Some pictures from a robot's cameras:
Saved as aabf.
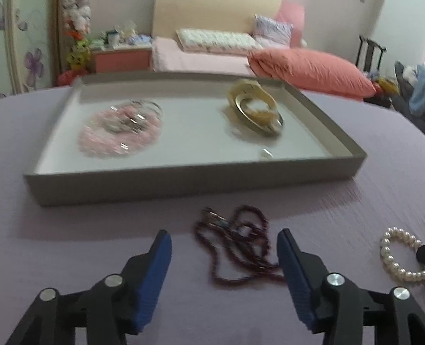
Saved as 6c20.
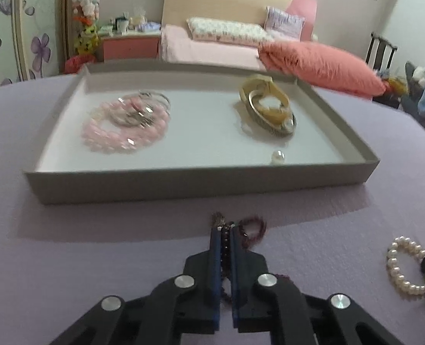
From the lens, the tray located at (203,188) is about 0.174 meters away.
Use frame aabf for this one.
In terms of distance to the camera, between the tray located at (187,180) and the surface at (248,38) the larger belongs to the surface at (248,38).
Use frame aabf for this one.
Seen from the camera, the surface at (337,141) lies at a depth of 0.263 meters.
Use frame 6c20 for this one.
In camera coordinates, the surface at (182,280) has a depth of 0.076 meters.
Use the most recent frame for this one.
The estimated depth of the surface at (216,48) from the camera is 1.442 meters.
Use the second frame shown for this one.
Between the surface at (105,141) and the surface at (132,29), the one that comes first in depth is the surface at (105,141).
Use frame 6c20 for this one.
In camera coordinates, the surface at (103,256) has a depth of 0.137 meters.
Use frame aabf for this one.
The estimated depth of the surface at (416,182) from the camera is 0.265 meters.
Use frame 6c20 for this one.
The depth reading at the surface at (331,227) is 0.182 meters.
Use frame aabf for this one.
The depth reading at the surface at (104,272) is 0.132 meters.
